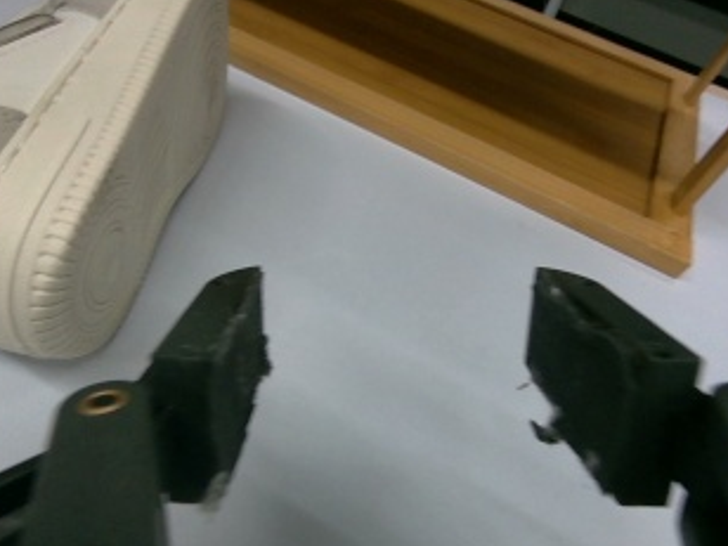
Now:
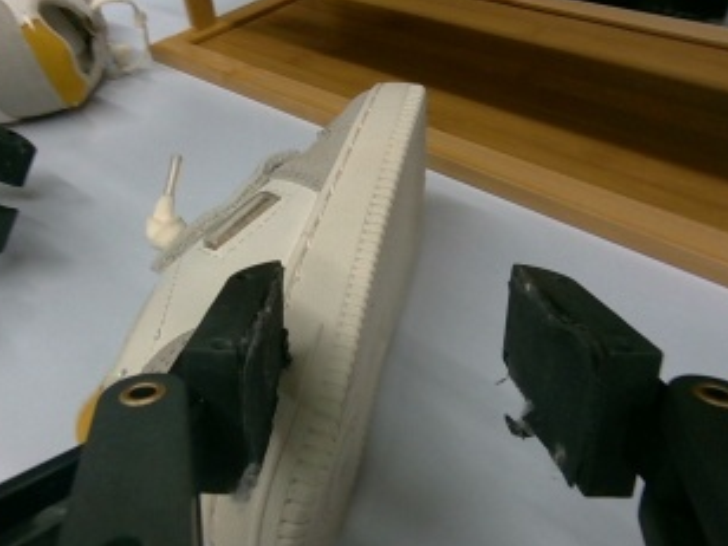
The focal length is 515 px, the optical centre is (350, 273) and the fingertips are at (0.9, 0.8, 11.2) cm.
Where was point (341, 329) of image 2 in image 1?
[109, 127]
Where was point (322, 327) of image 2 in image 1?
[90, 121]
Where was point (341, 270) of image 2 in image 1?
[114, 82]
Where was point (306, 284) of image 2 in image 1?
[77, 88]
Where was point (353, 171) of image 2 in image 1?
[137, 6]
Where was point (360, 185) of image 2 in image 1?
[142, 18]
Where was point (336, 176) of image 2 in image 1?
[120, 8]
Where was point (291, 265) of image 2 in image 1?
[64, 73]
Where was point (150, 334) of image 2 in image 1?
out of view
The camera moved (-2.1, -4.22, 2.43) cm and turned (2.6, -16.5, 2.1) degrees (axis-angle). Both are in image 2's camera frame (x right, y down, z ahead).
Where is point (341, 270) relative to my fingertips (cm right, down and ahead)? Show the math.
In image 1: (114, 82)
Lens distortion: small
Without the rotation = (114, 82) rotated by (-2.6, 16.5, -2.1) degrees = (273, 128)
Parallax in y = 128 - 270 = -142 px
Pixels from centre = 128 - 273 = -145 px
Depth = (focal length * move down - pixels from centre * move ahead) / parallax = (515 * (-4.22) - (-145) * 2.43) / (-142) = (-2173.3 - (-352.35)) / (-142) = -1820.95 / (-142) = 12.8 cm
Right of the camera = (x - centre x) * depth / focal length = (341 - 350) * 12.8 / 515 = -0.2 cm
Down from the camera = (y - centre y) * depth / focal length = (270 - 273) * 12.8 / 515 = -0.1 cm
From the fingertips = (right, down, depth) - fingertips = (-0.2, -0.1, 12.8) - (0.9, 0.8, 11.2) = (-1.1, -0.9, 1.6) cm
Would the fingertips close on that exact spot? no
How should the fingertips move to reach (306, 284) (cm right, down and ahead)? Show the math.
In image 1: (77, 88)
Lens distortion: small
Without the rotation = (77, 88) rotated by (-2.6, 16.5, -2.1) degrees = (243, 137)
Parallax in y = 137 - 284 = -147 px
Pixels from centre = 137 - 273 = -136 px
Depth = (focal length * move down - pixels from centre * move ahead) / parallax = (515 * (-4.22) - (-136) * 2.43) / (-147) = (-2173.3 - (-330.48)) / (-147) = -1842.82 / (-147) = 12.5 cm
Right of the camera = (x - centre x) * depth / focal length = (306 - 350) * 12.5 / 515 = -1.1 cm
Down from the camera = (y - centre y) * depth / focal length = (284 - 273) * 12.5 / 515 = 0.3 cm
From the fingertips = (right, down, depth) - fingertips = (-1.1, 0.3, 12.5) - (0.9, 0.8, 11.2) = (-2.0, -0.5, 1.3) cm
Would the fingertips close on that exact spot? maybe
